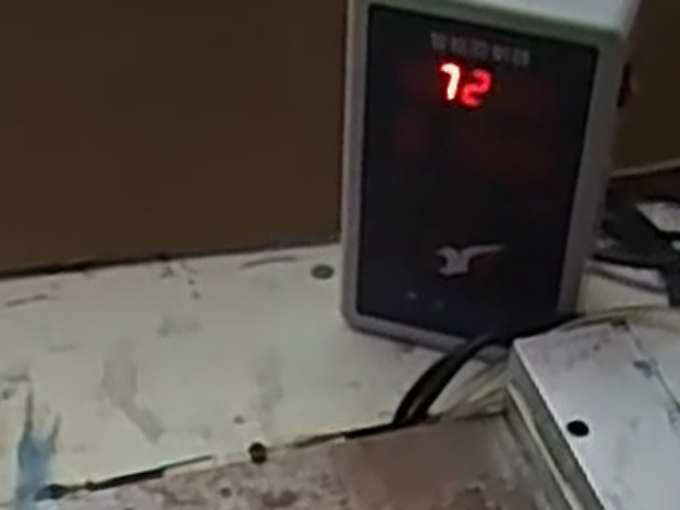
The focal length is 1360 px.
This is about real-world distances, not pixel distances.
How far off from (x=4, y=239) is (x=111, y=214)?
5.1 cm

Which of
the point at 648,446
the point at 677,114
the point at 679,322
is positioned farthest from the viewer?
the point at 677,114

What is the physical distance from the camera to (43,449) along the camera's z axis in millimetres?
571

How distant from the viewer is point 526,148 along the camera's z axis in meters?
0.54

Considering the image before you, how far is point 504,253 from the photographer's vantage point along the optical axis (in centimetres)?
58.2

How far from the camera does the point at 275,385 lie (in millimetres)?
605

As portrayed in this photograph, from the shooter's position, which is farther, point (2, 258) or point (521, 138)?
point (2, 258)

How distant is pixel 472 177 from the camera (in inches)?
22.19

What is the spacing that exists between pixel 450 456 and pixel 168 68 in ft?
0.80

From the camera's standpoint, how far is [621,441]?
1.682 ft

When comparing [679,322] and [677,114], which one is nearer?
[679,322]

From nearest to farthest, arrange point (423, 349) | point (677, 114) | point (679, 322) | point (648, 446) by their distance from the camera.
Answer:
point (648, 446) → point (679, 322) → point (423, 349) → point (677, 114)

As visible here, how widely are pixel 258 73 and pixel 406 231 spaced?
0.13m

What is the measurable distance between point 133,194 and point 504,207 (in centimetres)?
19.9

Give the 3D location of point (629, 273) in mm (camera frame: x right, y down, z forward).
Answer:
(144, 9, 665)

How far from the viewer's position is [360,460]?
1.830 feet

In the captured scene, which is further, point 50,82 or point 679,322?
point 50,82

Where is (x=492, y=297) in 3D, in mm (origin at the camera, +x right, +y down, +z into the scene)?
(67, 19, 595)

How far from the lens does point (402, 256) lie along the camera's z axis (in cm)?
60.0

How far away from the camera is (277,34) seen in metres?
0.67

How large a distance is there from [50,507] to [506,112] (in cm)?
23.5

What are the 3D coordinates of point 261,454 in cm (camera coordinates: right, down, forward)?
(-3.2, 8.2, 55.6)

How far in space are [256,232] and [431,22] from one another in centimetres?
18.9
